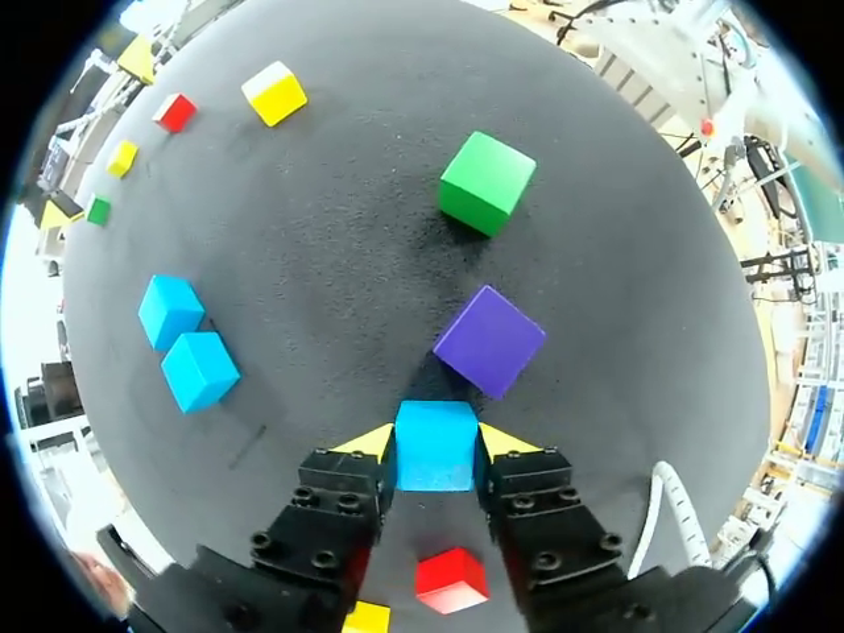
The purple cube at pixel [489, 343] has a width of three centimetres.
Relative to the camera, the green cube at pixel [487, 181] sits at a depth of ten centimetres.
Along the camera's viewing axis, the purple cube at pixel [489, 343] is nine centimetres out.
